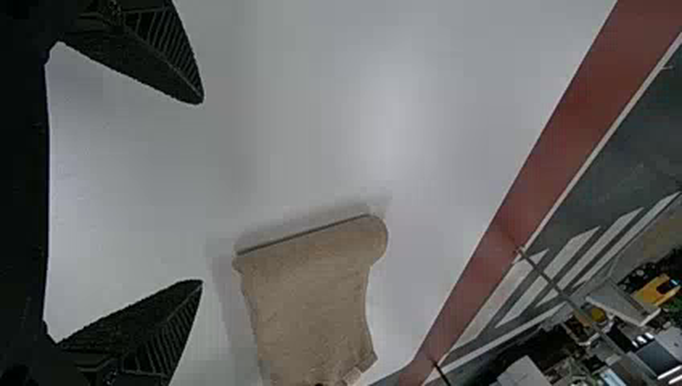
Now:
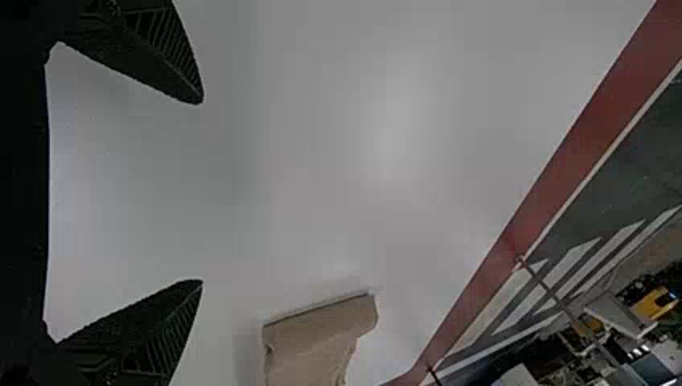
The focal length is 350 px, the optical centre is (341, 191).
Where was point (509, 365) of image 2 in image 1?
[514, 358]
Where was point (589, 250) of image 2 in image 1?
[588, 239]
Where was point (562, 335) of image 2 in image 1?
[565, 325]
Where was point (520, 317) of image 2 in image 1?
[523, 309]
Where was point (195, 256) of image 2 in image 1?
[184, 248]
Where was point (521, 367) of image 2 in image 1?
[527, 359]
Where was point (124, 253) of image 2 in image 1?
[112, 246]
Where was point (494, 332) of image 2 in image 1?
[498, 324]
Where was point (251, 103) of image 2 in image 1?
[229, 92]
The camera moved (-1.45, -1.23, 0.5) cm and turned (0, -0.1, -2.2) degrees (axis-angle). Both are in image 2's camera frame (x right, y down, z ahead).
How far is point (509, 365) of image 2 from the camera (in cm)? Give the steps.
In image 1: (514, 358)
Lens distortion: small
With the camera's turn undone = (514, 358) rotated by (0, 0.1, 2.2) degrees = (508, 365)
Disparity in x = 508 - 509 = -1 px, too small to triangulate
Depth by eye ~ 775.3 cm
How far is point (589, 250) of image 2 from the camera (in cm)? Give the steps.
In image 1: (588, 239)
Lens distortion: small
With the camera's turn undone = (588, 239) rotated by (0, 0.1, 2.2) degrees = (587, 249)
Disparity in x = 587 - 589 = -2 px, too small to triangulate
Depth by eye ~ 437.9 cm
